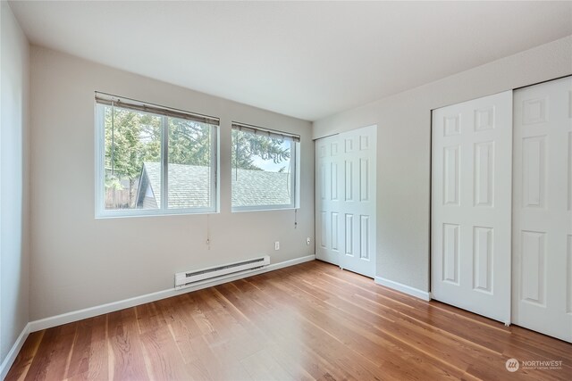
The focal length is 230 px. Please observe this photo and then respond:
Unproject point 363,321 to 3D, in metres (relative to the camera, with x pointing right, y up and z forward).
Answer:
(0.70, -1.19, 2.11)

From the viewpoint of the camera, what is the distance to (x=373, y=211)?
3113 millimetres

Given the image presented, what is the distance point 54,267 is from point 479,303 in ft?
12.6

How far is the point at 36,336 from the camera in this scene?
6.07ft

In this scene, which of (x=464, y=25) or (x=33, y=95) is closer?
(x=464, y=25)

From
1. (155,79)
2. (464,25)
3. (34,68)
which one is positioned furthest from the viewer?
(155,79)

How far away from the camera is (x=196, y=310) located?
2.29 meters

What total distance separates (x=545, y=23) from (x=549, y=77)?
433mm

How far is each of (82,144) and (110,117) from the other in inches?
14.7

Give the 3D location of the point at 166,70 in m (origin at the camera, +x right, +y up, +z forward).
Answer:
(-1.17, 1.18, 2.28)

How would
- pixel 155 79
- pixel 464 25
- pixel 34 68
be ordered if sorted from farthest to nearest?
pixel 155 79, pixel 34 68, pixel 464 25

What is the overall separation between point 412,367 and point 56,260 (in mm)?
2912

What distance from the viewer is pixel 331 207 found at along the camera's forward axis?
3.75 meters

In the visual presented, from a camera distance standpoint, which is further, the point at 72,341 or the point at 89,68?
the point at 89,68

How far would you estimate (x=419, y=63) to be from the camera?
6.95ft

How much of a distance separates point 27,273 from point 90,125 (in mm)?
1327

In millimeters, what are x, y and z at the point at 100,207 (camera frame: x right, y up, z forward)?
(-1784, -163, 2240)

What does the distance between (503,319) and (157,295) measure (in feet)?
10.9

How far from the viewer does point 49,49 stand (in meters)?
1.97

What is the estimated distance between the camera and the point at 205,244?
2820mm

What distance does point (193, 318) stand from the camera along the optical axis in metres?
2.16

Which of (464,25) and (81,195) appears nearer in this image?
(464,25)

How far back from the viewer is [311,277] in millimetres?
3164
